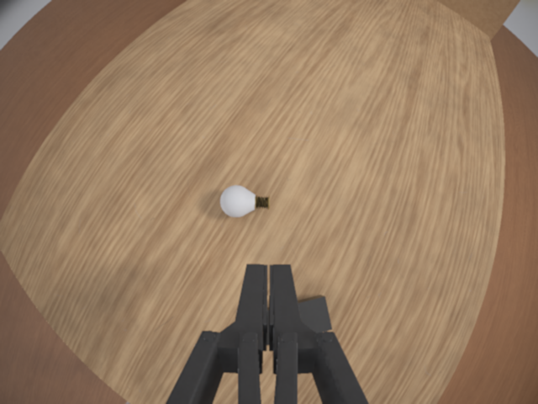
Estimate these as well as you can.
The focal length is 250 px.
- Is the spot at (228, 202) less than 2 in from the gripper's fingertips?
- No.
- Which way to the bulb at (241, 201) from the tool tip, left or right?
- I'd say left.
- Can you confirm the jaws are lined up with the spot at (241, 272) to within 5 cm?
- No.
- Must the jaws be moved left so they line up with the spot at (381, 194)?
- No.
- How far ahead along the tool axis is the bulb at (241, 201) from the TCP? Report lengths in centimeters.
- I'd say 9.7 cm.
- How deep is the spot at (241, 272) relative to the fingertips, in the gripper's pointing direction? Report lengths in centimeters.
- That'd be 7.8 cm.
